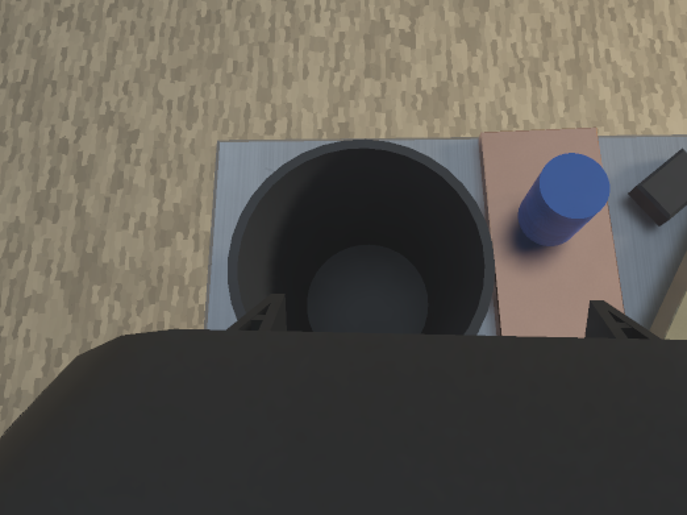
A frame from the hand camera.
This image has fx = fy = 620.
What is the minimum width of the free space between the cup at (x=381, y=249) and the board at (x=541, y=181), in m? About 0.022 m
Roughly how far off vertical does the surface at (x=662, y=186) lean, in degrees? About 90 deg
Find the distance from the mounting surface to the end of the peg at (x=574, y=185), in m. About 0.037 m
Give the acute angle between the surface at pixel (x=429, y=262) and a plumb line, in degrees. About 9 deg
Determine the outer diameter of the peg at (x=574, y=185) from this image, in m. About 0.025 m
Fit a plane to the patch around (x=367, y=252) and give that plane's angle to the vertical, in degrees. About 88 deg
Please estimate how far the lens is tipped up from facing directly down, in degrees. About 14 deg
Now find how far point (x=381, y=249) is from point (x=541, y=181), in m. About 0.072 m
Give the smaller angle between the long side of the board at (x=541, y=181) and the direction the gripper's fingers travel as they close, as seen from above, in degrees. About 86 deg
